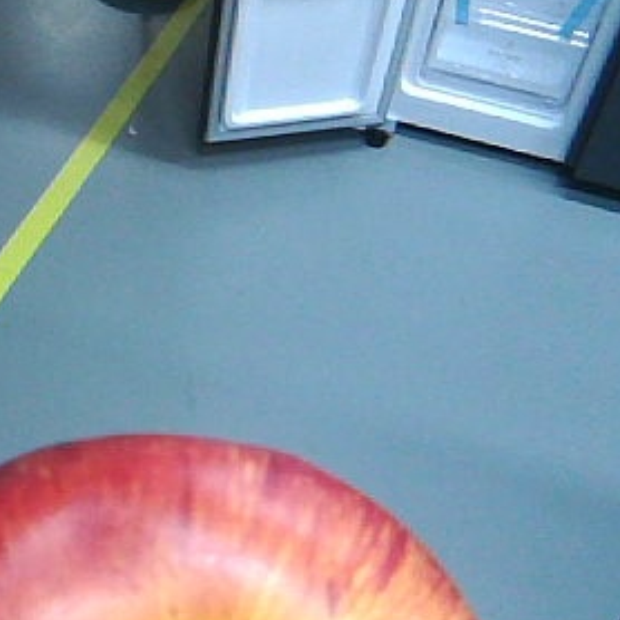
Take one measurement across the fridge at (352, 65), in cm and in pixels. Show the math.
Physical size ≈ 75.2 cm
Endpoints: (212, 65), (603, 65)
Size in the image = 603 - 212 = 391 px
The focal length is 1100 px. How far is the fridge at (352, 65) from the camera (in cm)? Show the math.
Distance from the camera = focal length · physical size / size in the image = 1100 · 75.2 / 391 = 211.6 cm
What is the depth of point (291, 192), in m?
2.158
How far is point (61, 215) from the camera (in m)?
2.070
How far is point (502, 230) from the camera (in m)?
2.122
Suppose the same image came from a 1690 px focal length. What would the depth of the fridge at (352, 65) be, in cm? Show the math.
Distance from the camera = focal length · physical size / size in the image = 1690 · 75.2 / 391 = 325.0 cm
